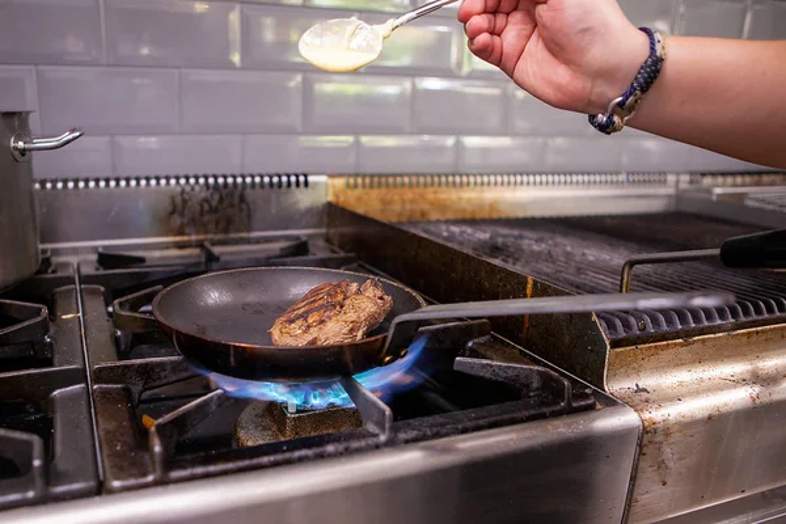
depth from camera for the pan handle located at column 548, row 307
673 mm
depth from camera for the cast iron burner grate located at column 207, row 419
778 mm
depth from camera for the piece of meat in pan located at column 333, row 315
773 mm
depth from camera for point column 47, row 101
1117 mm
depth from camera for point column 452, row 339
836 mm
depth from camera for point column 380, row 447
679 mm
